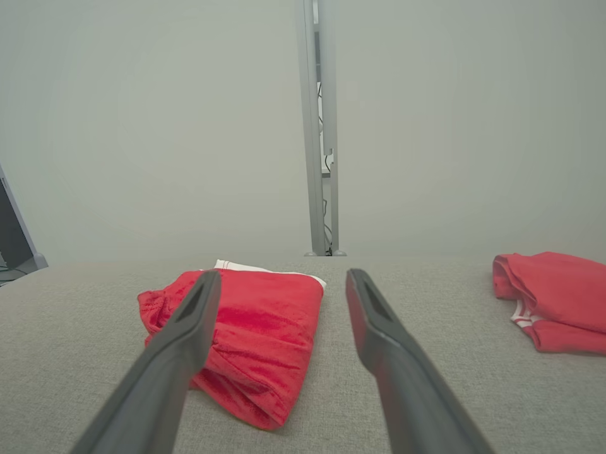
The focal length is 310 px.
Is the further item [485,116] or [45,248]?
[45,248]

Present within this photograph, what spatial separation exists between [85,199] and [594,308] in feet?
3.69

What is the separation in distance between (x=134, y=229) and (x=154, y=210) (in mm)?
107

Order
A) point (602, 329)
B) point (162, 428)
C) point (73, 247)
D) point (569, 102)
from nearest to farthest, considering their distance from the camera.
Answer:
point (162, 428)
point (602, 329)
point (569, 102)
point (73, 247)

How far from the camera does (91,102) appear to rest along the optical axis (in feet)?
2.62

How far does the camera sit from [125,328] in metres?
0.33

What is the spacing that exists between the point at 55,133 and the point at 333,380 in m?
1.03

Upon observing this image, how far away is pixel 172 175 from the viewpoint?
0.83 meters

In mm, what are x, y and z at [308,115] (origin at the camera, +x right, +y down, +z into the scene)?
(9, -255, 739)

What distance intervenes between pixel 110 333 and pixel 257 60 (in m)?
0.64

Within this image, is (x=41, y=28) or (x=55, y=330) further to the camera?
(x=41, y=28)

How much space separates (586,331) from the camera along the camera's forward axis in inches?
10.93

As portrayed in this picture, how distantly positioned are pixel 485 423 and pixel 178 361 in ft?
0.78

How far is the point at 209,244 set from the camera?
0.88 m

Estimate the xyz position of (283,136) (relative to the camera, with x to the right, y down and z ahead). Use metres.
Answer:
(-0.049, -0.215, 0.759)

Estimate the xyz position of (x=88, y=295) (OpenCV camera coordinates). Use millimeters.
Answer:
(-313, 99, 419)

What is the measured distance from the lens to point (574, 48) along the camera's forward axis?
0.62 metres

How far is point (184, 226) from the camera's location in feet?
2.88

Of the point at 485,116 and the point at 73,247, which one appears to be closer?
the point at 485,116

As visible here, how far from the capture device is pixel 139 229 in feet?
2.96

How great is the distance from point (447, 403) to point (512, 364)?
0.856 feet

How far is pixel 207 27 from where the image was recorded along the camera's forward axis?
2.321 feet

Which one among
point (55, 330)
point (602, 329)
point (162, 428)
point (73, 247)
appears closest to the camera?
point (162, 428)
